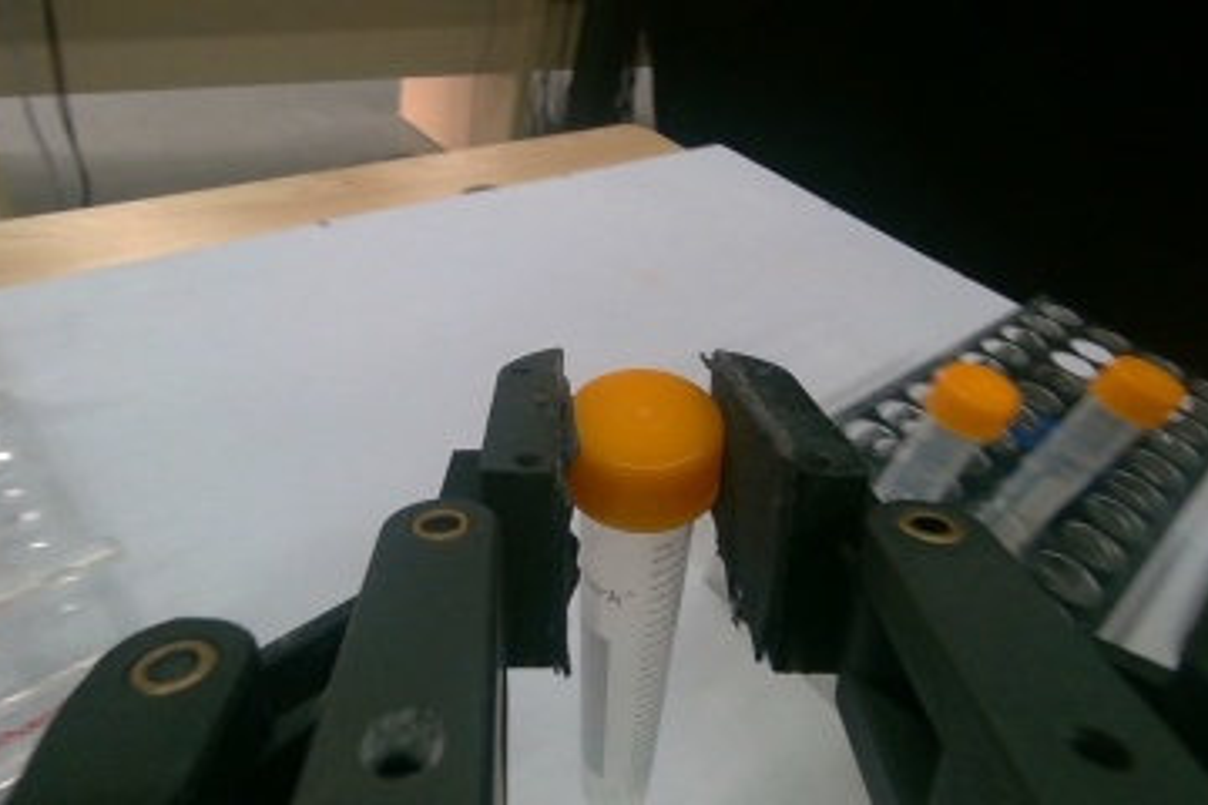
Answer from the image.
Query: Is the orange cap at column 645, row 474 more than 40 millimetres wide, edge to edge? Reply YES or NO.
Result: NO
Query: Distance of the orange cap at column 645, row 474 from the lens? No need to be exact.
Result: approximately 9 centimetres
